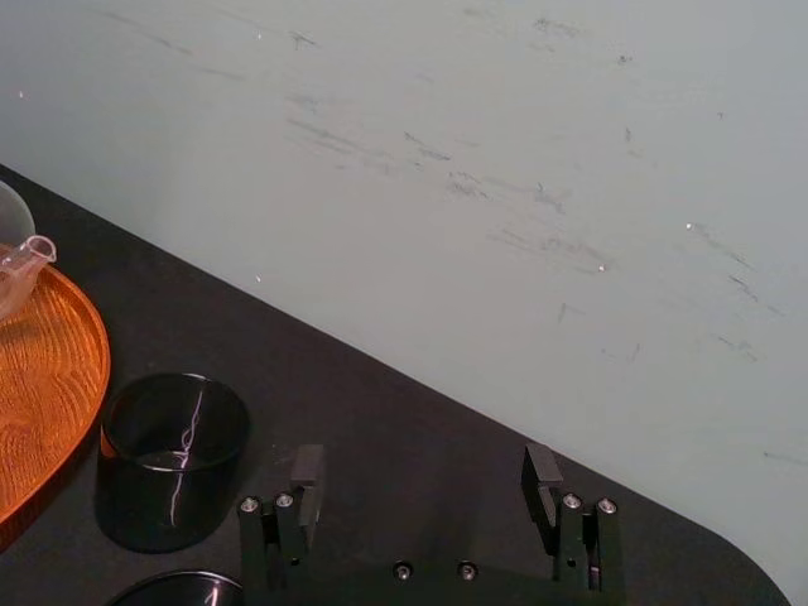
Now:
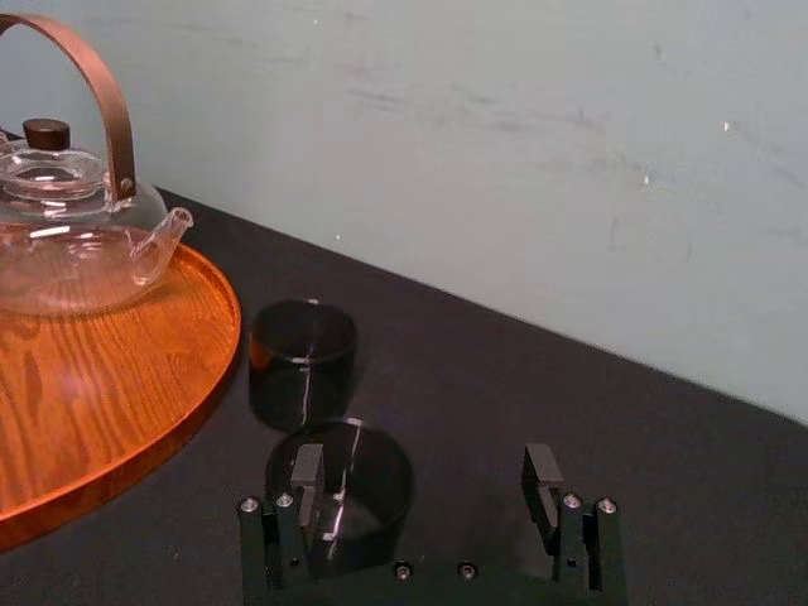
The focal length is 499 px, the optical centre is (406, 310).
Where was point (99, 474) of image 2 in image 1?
out of view
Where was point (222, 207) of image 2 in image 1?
[125, 225]
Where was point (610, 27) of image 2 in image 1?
[582, 102]
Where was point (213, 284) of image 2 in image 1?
[86, 327]
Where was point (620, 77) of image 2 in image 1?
[586, 157]
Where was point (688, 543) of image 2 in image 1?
out of view
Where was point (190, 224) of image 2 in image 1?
[51, 258]
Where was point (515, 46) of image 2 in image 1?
[479, 104]
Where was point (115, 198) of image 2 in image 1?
out of view
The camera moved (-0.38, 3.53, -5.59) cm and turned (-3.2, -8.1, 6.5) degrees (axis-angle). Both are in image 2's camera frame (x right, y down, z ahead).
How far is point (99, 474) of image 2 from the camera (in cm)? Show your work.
Match in image 1: out of view, so can't triangulate
Estimated depth ≈ 23.9 cm
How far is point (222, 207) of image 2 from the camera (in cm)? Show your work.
Match in image 1: (125, 225)
Lens distortion: small
With the camera's turn undone = (125, 225) rotated by (3.2, 8.1, -6.5) degrees = (201, 230)
Disparity in y = 230 - 207 = 23 px
Pixels from centre = 230 - 310 = -80 px
Depth = (focal length × move down - pixels from centre × move ahead) / disparity = (499 × 3.53 - (-80) × (-5.59)) / 23 = (1761.47 - 447.2) / 23 = 1314.27 / 23 = 57.1 cm
